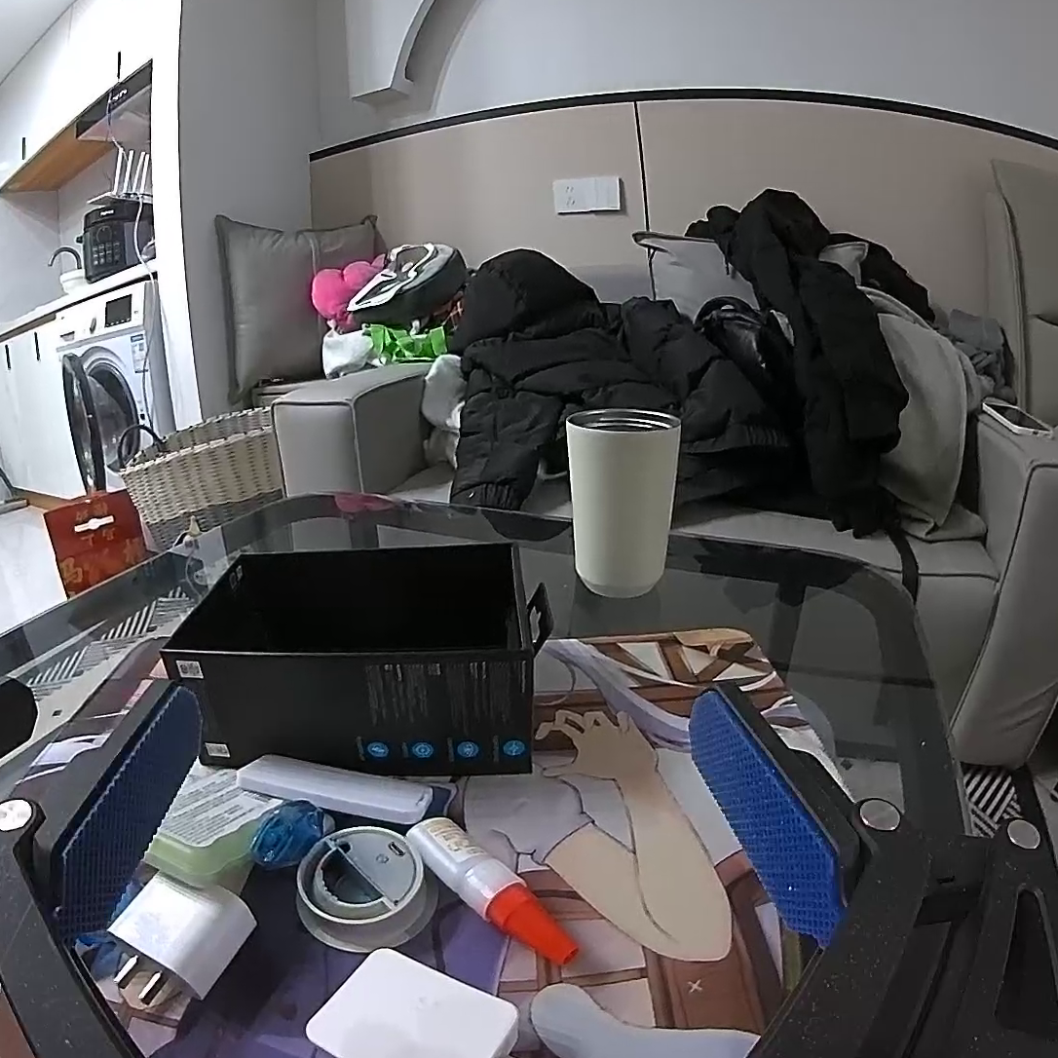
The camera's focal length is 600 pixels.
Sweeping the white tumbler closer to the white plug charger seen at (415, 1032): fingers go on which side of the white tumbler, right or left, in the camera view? right
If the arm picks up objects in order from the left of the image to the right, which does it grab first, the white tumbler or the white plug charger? the white plug charger
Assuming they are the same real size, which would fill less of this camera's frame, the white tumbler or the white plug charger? the white tumbler
